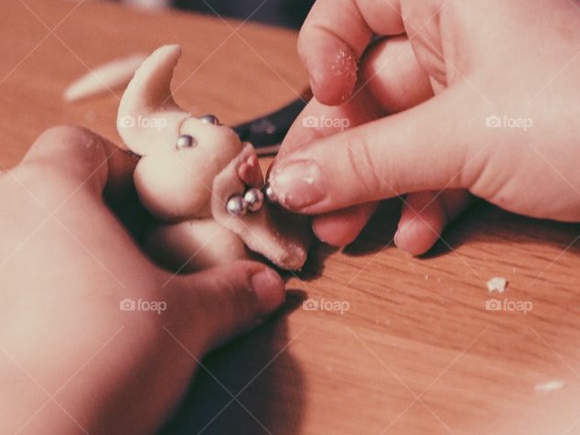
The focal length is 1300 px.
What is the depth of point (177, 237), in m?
0.382
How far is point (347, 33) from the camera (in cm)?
43.2
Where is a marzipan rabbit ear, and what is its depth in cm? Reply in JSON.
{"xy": [151, 104], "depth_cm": 38.9}
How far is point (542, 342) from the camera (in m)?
0.369
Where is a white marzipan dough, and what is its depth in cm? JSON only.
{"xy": [194, 177], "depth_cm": 37.7}
